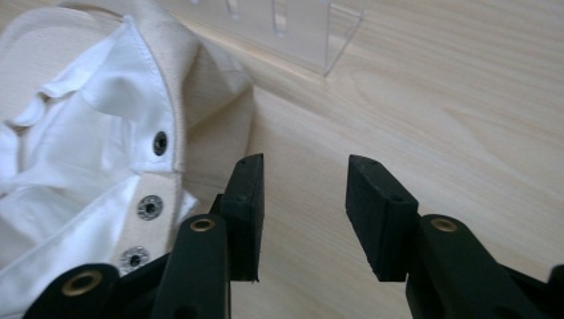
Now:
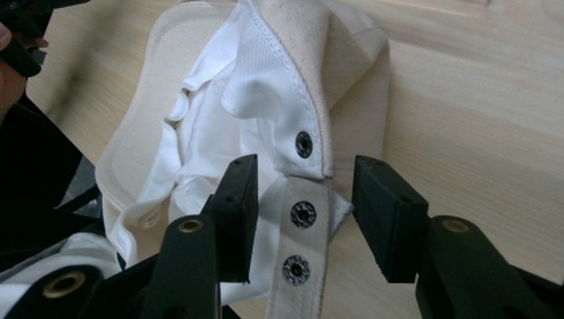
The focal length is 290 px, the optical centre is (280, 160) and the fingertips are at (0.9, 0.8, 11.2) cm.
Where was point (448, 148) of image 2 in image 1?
[293, 177]
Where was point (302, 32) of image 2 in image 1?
[172, 49]
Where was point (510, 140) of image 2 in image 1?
[334, 174]
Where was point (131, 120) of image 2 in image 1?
out of view
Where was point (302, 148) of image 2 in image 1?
[159, 146]
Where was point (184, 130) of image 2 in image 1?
[31, 137]
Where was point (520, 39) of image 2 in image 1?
[342, 104]
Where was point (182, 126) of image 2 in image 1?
[31, 133]
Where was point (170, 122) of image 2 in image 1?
[14, 127]
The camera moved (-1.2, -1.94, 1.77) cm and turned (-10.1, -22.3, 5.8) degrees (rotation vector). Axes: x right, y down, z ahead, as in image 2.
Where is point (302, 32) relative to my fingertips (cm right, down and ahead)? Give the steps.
Match in image 1: (172, 49)
Lens distortion: small
Without the rotation = (172, 49) rotated by (10.1, 22.3, -5.8) degrees = (273, 2)
Disparity in y = 2 - 32 = -30 px
Pixels from centre = 2 - 160 = -158 px
Depth = (focal length * move down - pixels from centre * move ahead) / disparity = (290 * (-1.94) - (-158) * 1.77) / (-30) = (-562.6 - (-279.66)) / (-30) = -282.94 / (-30) = 9.4 cm
Right of the camera = (x - centre x) * depth / focal length = (302 - 280) * 9.4 / 290 = 0.7 cm
Down from the camera = (y - centre y) * depth / focal length = (32 - 160) * 9.4 / 290 = -4.1 cm
From the fingertips = (right, down, depth) - fingertips = (0.7, -4.1, 9.4) - (0.9, 0.8, 11.2) = (-0.2, -4.9, -1.8) cm
Between the fingers? no
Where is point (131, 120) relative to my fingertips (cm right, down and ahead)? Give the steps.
Match in image 1: out of view, so can't triangulate
Estimated depth ~ 30.6 cm
Right of the camera ~ -15.9 cm
Down from the camera ~ -4.3 cm
From the fingertips = (right, down, depth) - fingertips = (-15.9, -4.3, 30.6) - (0.9, 0.8, 11.2) = (-16.8, -5.1, 19.4) cm
Between the fingers? no
